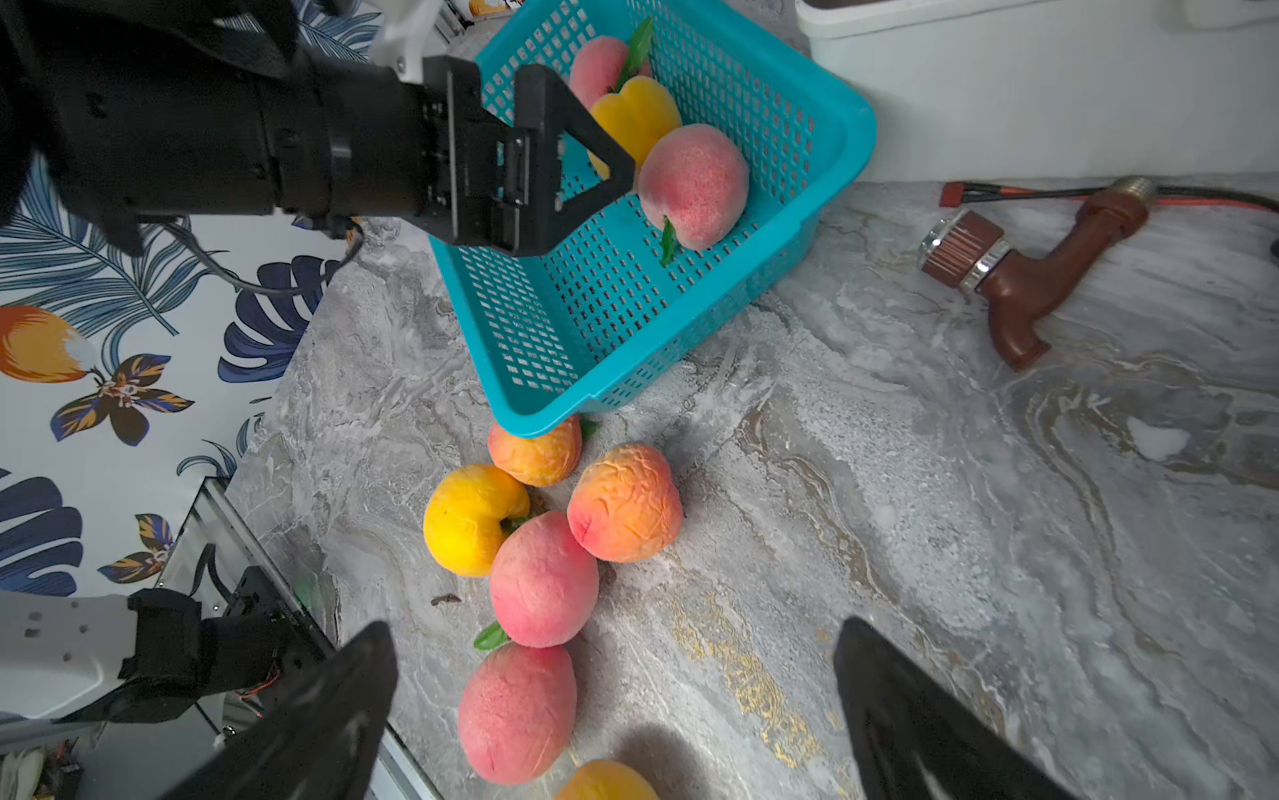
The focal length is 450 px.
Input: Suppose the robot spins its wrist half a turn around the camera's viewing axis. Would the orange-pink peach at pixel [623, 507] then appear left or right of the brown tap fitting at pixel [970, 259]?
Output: Right.
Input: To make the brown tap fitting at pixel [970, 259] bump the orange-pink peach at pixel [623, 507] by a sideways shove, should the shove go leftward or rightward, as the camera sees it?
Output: Leftward.
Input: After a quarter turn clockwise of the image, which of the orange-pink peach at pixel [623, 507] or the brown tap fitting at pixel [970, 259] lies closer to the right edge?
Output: The brown tap fitting.
